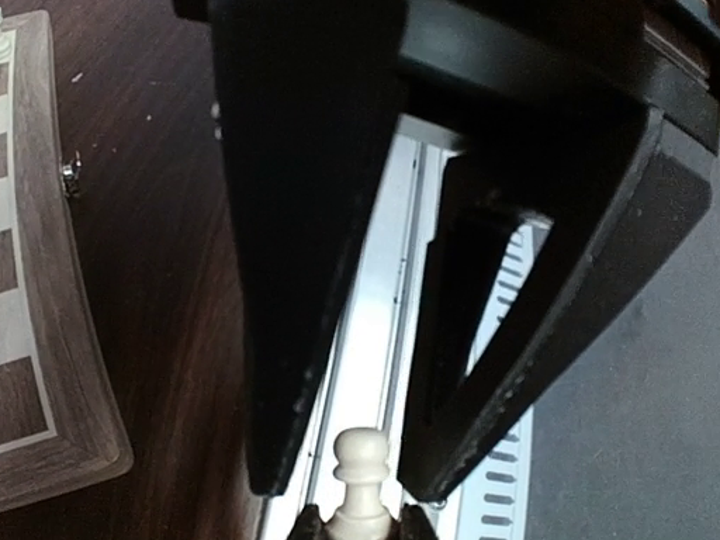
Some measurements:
Input: Give the depth of the point at (594, 173) relative to the camera.
Output: about 2.5 in
Input: How far does the point at (511, 421) lie from the point of view of this shot?
Output: about 3.0 in
Input: How far back from the lens is the cream-white pawn at (359, 499)?
Output: about 3.3 in
